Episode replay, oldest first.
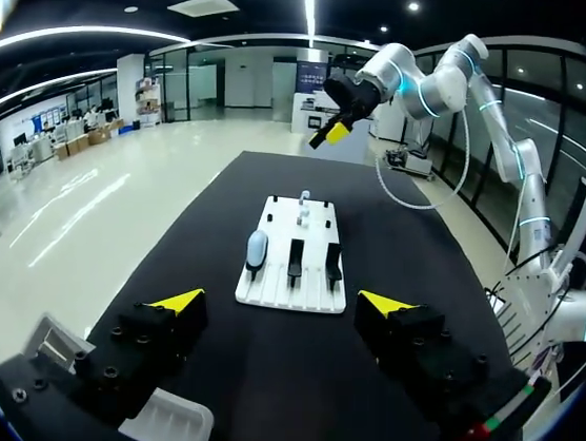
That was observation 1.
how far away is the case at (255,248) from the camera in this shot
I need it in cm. about 31.1 cm
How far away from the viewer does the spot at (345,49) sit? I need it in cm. about 384.3 cm
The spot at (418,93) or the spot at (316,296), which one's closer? the spot at (316,296)
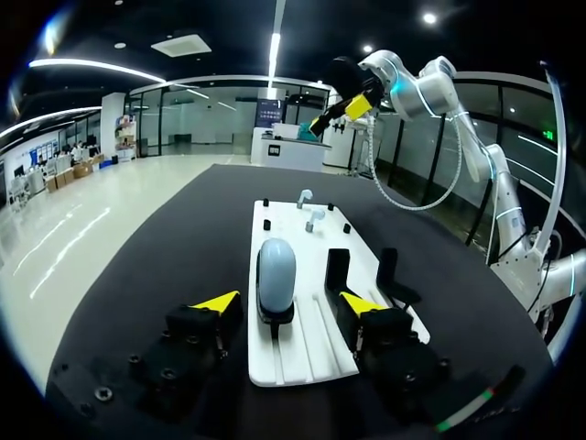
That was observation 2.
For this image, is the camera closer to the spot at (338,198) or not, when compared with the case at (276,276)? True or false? false
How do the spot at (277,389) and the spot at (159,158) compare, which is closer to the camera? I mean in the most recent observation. the spot at (277,389)
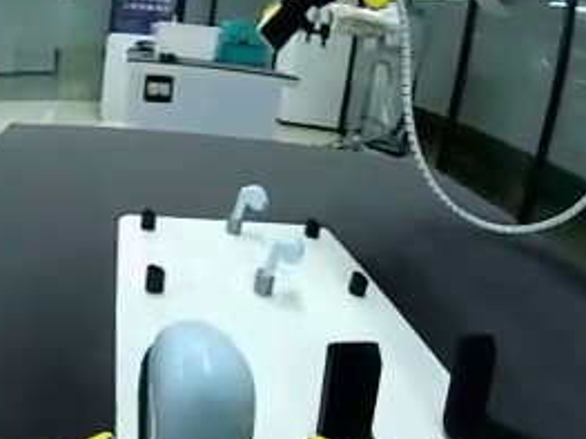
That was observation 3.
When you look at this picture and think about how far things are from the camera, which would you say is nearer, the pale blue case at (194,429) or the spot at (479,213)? the pale blue case at (194,429)
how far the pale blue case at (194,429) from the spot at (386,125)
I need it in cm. about 354.7 cm
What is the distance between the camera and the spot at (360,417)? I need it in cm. about 15.0 cm
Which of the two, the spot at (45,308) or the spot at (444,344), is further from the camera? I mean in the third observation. the spot at (444,344)
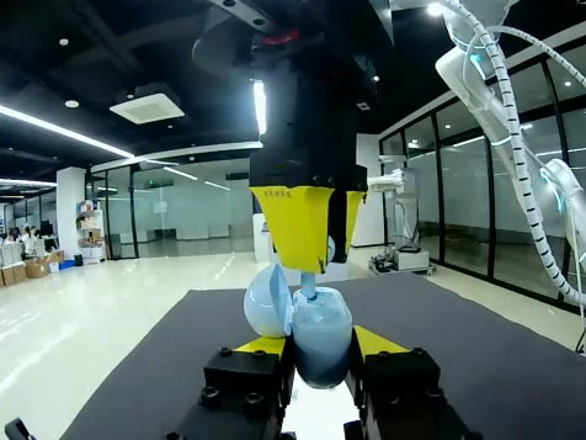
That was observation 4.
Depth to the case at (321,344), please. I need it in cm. about 9.6 cm
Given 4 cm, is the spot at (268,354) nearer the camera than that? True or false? false
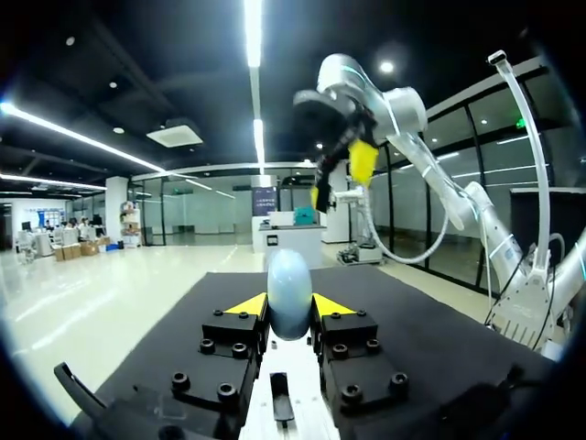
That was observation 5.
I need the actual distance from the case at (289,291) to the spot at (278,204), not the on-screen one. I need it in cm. about 474.9 cm
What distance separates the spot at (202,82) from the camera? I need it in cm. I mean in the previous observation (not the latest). about 289.8 cm
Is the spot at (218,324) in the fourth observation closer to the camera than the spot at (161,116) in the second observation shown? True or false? true
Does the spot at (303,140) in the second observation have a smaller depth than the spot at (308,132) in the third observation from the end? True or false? true
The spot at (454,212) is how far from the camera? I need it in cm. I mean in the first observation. about 214.5 cm
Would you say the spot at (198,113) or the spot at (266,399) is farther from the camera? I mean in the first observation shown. the spot at (198,113)
